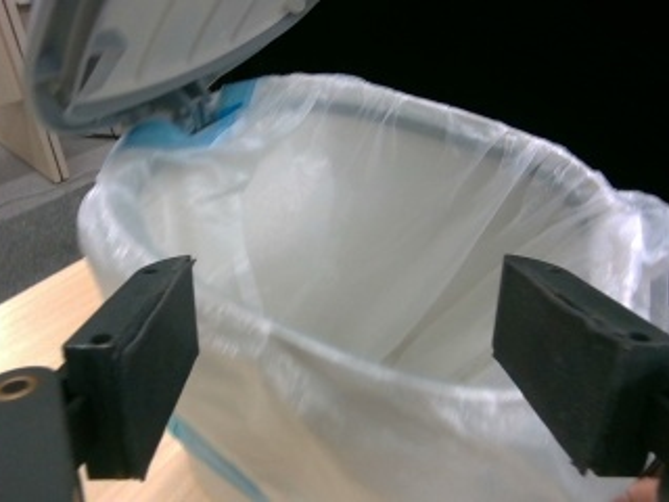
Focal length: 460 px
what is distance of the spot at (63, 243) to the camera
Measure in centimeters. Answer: roughly 136.8 cm
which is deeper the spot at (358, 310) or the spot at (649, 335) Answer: the spot at (358, 310)
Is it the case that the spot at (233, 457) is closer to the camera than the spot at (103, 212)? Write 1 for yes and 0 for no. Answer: 0
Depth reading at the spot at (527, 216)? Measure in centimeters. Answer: roughly 24.2 cm
